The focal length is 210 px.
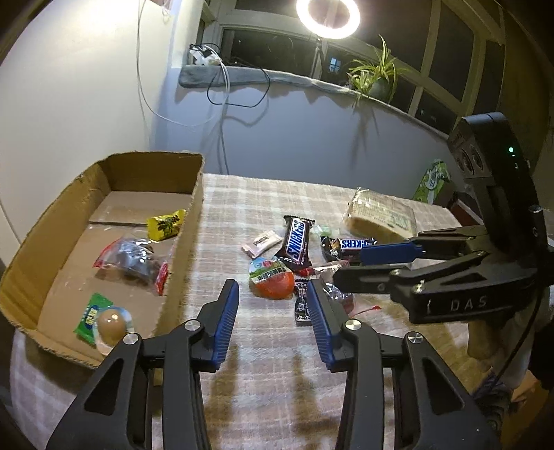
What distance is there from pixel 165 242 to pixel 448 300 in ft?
0.791

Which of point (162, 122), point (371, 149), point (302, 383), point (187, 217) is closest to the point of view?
point (302, 383)

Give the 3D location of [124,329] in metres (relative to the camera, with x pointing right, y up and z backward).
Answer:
(-0.111, -0.074, -0.118)

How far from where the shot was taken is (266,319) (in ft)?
0.560

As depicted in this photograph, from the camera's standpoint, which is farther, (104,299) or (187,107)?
(187,107)

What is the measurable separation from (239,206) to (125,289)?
17.9 cm

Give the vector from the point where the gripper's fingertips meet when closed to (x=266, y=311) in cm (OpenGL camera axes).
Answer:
(-0.5, -3.6, -4.8)

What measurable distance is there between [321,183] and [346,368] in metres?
0.808

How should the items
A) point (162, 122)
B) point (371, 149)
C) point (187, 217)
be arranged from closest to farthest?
point (187, 217) < point (162, 122) < point (371, 149)

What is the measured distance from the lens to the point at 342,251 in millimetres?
231

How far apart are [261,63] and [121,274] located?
144.6 centimetres

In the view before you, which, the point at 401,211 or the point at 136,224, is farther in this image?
the point at 401,211

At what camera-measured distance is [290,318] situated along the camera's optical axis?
17.5 cm

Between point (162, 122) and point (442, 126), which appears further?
point (442, 126)

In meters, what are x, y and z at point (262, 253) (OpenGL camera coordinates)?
(-0.012, -0.025, -0.231)

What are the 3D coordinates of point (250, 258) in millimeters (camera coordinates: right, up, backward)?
(-24, -29, -222)

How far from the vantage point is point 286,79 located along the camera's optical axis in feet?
1.806

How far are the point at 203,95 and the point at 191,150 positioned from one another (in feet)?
0.668

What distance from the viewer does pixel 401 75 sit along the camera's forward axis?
1.092m

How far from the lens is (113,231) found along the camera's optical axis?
202mm

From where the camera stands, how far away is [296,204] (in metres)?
0.314

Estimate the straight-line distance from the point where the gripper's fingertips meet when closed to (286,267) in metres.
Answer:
0.080

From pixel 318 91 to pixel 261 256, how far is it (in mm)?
628

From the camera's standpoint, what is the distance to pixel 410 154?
0.759 meters

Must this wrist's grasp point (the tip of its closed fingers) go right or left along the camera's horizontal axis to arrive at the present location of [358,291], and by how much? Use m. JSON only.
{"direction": "right", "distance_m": 0.058}

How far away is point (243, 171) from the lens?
0.756m

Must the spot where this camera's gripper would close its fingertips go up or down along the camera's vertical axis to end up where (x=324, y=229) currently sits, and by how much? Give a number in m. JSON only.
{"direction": "up", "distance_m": 0.035}
